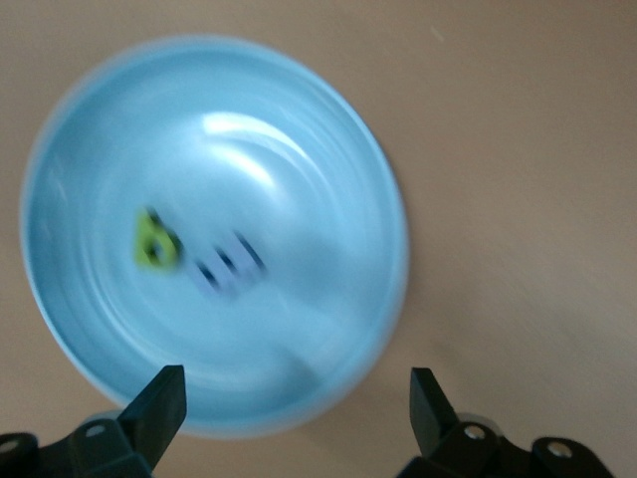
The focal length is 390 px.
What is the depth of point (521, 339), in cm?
21.1
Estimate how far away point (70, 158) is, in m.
0.20
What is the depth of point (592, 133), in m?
0.20
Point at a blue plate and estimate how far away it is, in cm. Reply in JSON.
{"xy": [213, 214], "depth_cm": 21.3}
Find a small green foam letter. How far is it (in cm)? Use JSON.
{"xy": [157, 248], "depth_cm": 21.5}
